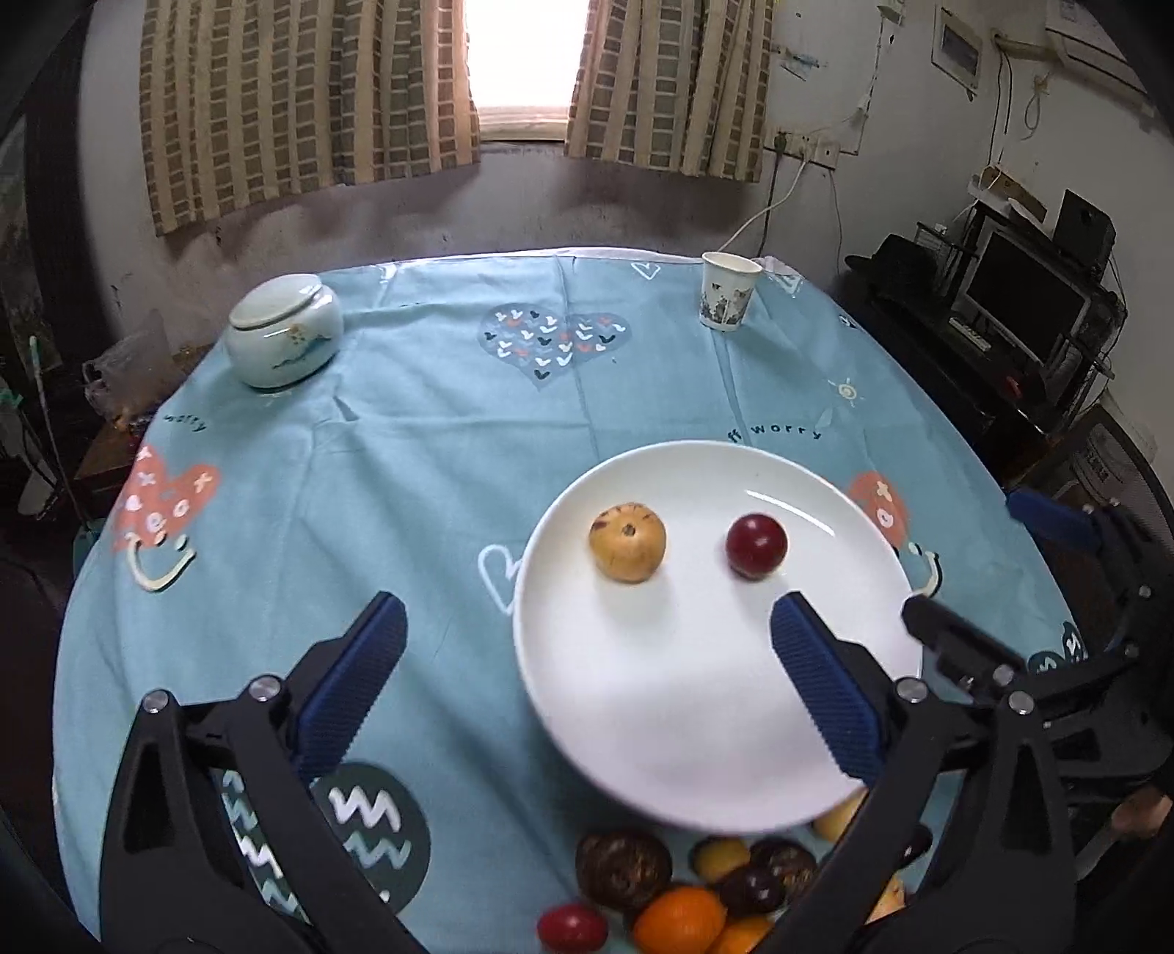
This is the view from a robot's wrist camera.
Input: The yellow fruit at (628, 541): how wide?
Output: 1.8 in
Input: From where the camera stands, is the red fruit at (757, 545) or the round table at (412, 470) closer?
Output: the red fruit
Input: Which is farther out, the white plate at (660, 734) or the yellow fruit at (628, 541)?
Output: the yellow fruit
